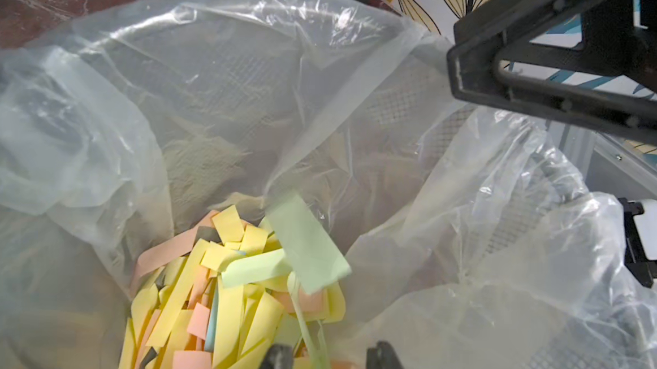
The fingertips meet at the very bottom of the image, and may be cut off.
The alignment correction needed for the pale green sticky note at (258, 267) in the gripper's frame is 0.05 meters left and 0.13 meters down.
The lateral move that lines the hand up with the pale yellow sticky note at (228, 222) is 0.08 meters left.
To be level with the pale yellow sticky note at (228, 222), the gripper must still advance 0.18 meters.
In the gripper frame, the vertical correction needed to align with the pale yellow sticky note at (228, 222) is 0.10 meters down.
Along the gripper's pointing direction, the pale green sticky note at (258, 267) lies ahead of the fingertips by 0.16 meters.
